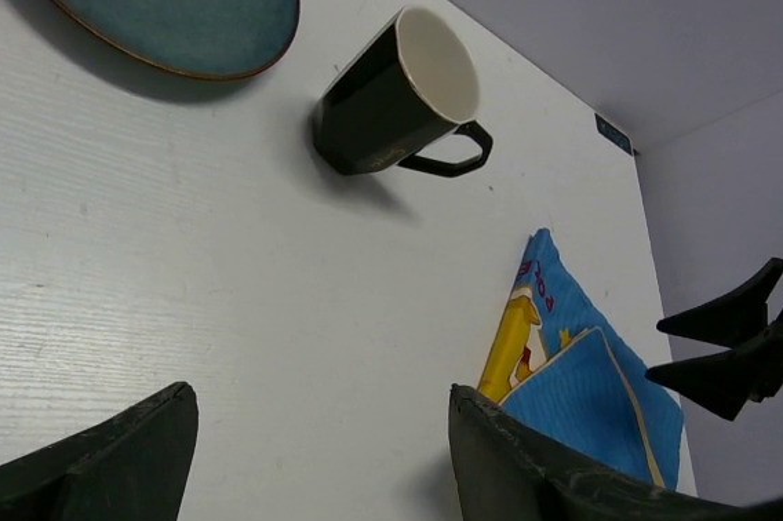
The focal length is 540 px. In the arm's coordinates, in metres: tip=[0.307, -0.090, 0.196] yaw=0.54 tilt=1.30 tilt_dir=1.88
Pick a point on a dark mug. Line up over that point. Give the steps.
Dark mug: at (407, 93)
Where the gripper would land: (114, 455)
Gap right in the picture ≈ 0.112 m
Gap up in the picture ≈ 0.221 m
Picture right, in the arm's axes = (cos(yaw), sin(yaw)) = (cos(0.54), sin(0.54)) = (0.858, 0.514)
Picture up, in the arm's axes = (-sin(yaw), cos(yaw)) = (-0.514, 0.858)
Move = gap right · picture right + gap up · picture up = 0.112 · (0.858, 0.514) + 0.221 · (-0.514, 0.858) = (-0.017, 0.247) m
Target = tip + move = (0.307, -0.090) + (-0.017, 0.247) = (0.290, 0.157) m
Distance to move = √((-0.017)² + 0.247²) = 0.248 m
Already lined up (within 0.02 m)? 0.248 ≥ 0.02, so no
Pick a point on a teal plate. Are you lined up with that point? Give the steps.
Teal plate: at (214, 40)
Where the gripper would land: (114, 455)
Gap right in the picture ≈ 0.019 m
Gap up in the picture ≈ 0.275 m
Picture right, in the arm's axes = (cos(yaw), sin(yaw)) = (cos(0.54), sin(0.54)) = (0.858, 0.514)
Picture up, in the arm's axes = (-sin(yaw), cos(yaw)) = (-0.514, 0.858)
Move = gap right · picture right + gap up · picture up = 0.019 · (0.858, 0.514) + 0.275 · (-0.514, 0.858) = (-0.125, 0.246) m
Target = tip + move = (0.307, -0.090) + (-0.125, 0.246) = (0.182, 0.156) m
Distance to move = √((-0.125)² + 0.246²) = 0.276 m
Lined up (within 0.02 m)? 0.276 ≥ 0.02, so no
